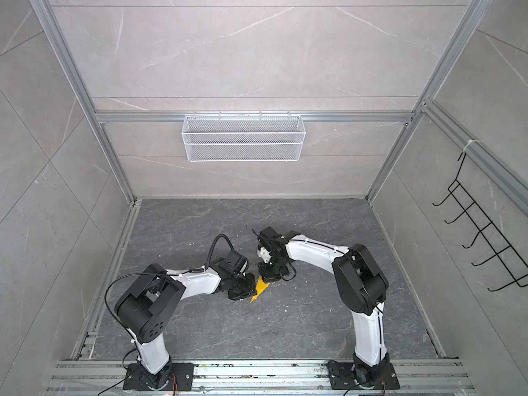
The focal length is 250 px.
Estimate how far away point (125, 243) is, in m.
1.084
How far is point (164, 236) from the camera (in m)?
1.094
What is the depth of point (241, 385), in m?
0.742
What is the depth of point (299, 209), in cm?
119.2
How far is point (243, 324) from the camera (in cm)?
85.1
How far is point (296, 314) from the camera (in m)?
0.877
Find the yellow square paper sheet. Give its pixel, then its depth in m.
(261, 286), 0.937 m
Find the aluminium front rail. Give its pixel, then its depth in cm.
(104, 377), 76.1 cm
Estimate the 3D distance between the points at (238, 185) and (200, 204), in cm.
20.3
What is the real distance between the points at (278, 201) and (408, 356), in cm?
75.9
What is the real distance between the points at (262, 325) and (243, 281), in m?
0.171
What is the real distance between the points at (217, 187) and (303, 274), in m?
0.573
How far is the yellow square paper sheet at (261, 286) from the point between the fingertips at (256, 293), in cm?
4.0
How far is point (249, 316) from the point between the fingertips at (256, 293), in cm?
8.5
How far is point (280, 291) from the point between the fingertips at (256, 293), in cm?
9.2
